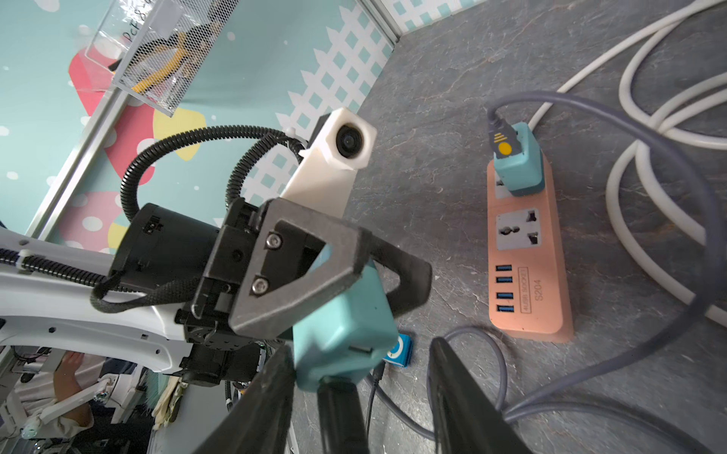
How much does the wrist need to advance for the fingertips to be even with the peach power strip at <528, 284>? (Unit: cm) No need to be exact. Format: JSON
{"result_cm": 9}

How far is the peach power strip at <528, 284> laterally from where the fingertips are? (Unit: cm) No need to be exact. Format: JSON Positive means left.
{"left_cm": -13}

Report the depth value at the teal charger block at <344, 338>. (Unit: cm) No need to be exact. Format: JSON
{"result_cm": 9}

